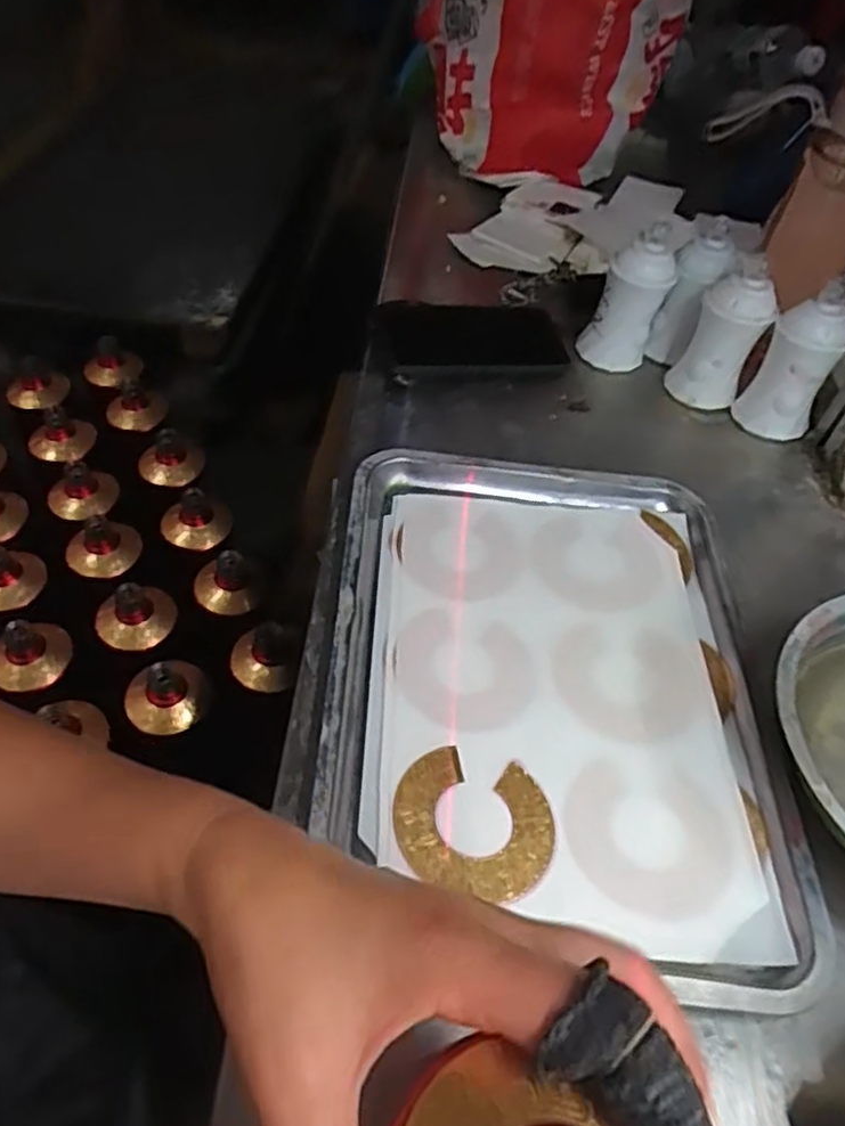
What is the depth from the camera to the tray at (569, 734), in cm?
45.6
